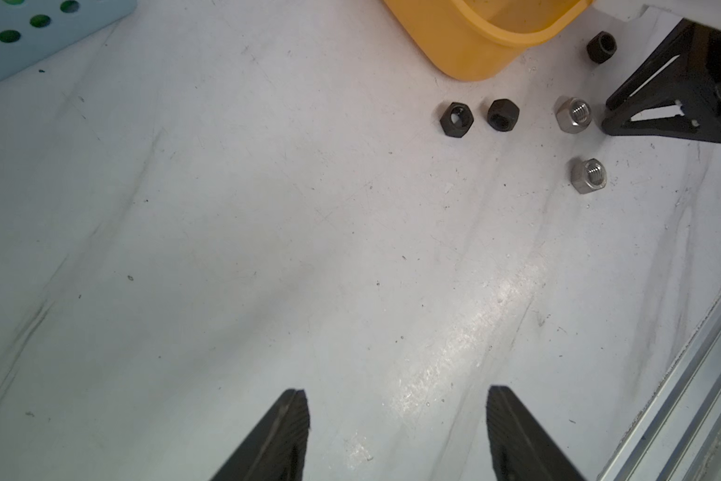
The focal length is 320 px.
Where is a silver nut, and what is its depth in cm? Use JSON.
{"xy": [587, 174], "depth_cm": 25.0}
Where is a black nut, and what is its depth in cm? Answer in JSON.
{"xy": [456, 121], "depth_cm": 23.5}
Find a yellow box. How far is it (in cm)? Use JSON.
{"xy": [471, 27], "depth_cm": 17.7}
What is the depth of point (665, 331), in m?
0.267
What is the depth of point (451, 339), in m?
0.217
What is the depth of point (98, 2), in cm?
16.7
